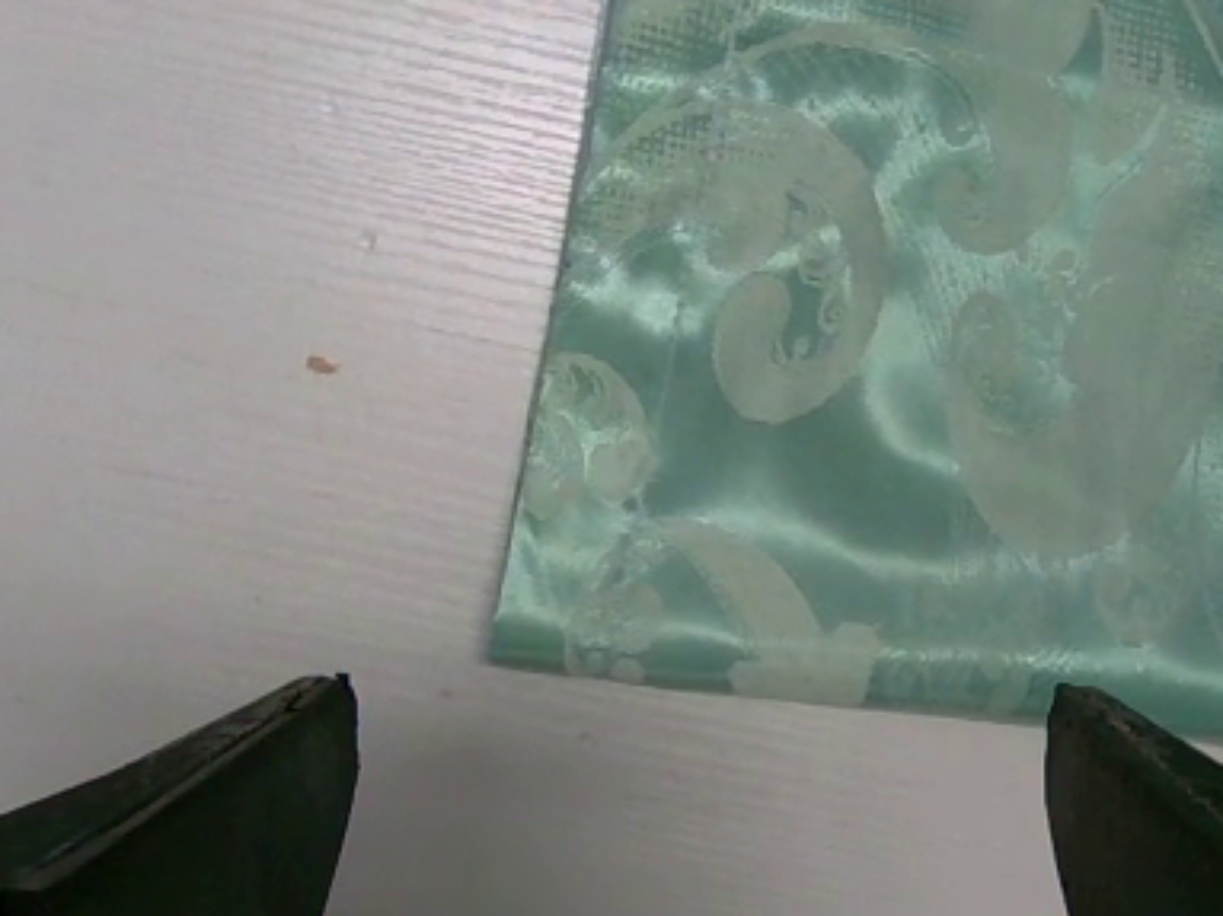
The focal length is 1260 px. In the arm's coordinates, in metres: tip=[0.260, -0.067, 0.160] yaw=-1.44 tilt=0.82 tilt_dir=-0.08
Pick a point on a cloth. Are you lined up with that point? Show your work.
Cloth: at (994, 359)
Where the gripper would land if it went straight down: (583, 588)
Gap right in the image ≈ 0.098 m
Gap up in the image ≈ 0.055 m
Image right, in the arm's axes = (cos(yaw), sin(yaw)) = (cos(-1.44), sin(-1.44)) = (0.130, -0.991)
Image up, in the arm's axes = (-sin(yaw), cos(yaw)) = (0.991, 0.130)
Move = gap right × image right + gap up × image up = 0.098 × (0.130, -0.991) + 0.055 × (0.991, 0.130) = (0.067, -0.090) m
Target = tip + move = (0.260, -0.067) + (0.067, -0.090) = (0.327, -0.157) m
Distance to move = √(0.067² + (-0.090)²) = 0.112 m
Lined up (within 0.02 m)? 0.112 ≥ 0.02, so no
